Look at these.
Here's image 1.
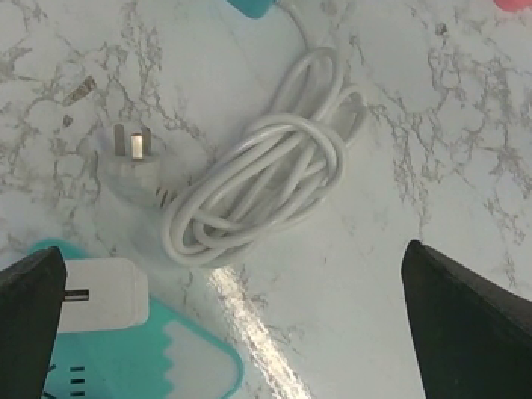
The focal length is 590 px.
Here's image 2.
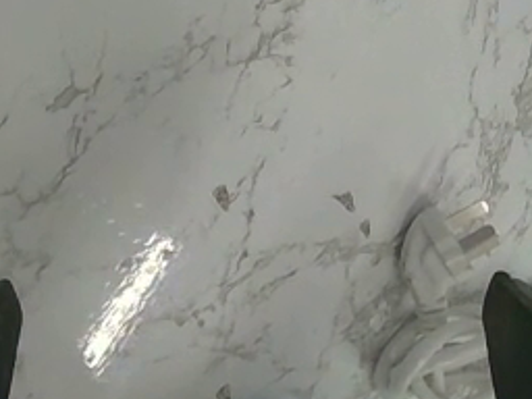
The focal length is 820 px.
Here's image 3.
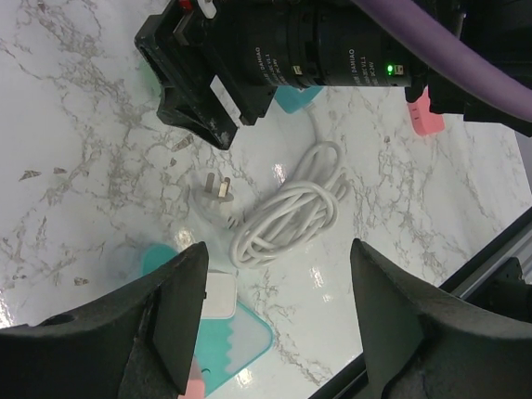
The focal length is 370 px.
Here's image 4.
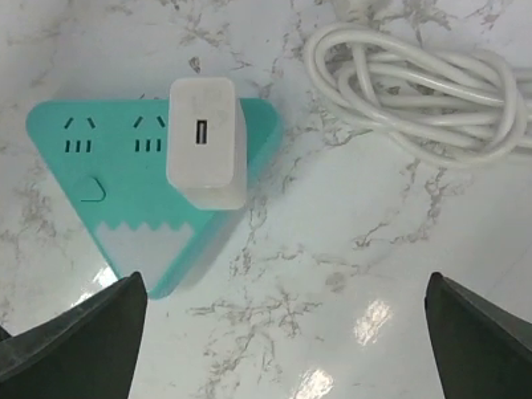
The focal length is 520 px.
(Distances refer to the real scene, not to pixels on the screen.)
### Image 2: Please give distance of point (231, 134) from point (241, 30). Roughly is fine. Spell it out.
four centimetres

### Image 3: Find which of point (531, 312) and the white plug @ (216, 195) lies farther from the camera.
point (531, 312)

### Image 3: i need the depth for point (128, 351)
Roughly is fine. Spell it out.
seven centimetres

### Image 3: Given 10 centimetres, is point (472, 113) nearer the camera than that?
no

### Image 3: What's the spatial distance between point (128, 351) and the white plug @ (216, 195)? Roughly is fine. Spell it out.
twenty-seven centimetres

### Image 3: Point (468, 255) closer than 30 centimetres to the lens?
no

